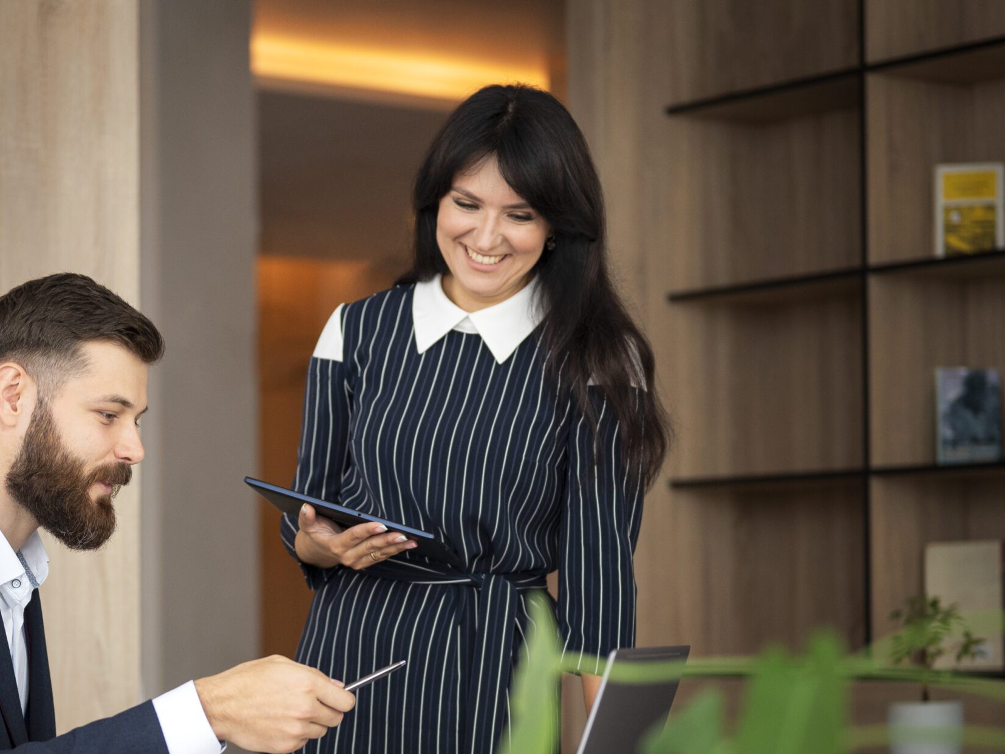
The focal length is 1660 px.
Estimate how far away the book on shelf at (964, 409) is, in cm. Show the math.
Opposite edges: (966, 366), (966, 462)
Physical size ≈ 22.3 cm
Size in the image = 462 − 366 = 96 px
Depth = focal length × physical size ÷ size in the image = 1660 × 22.3 ÷ 96 = 385.6 cm
